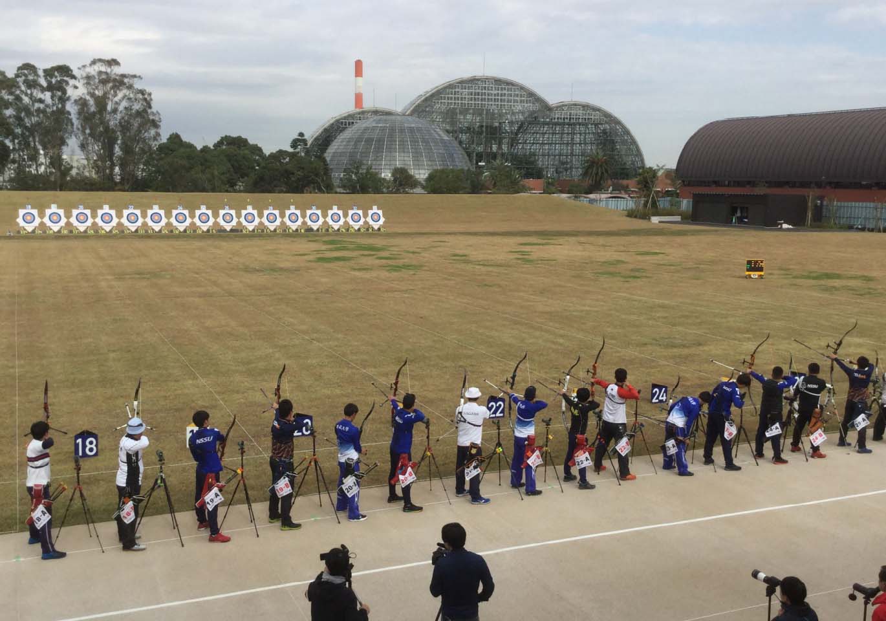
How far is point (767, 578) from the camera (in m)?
6.811
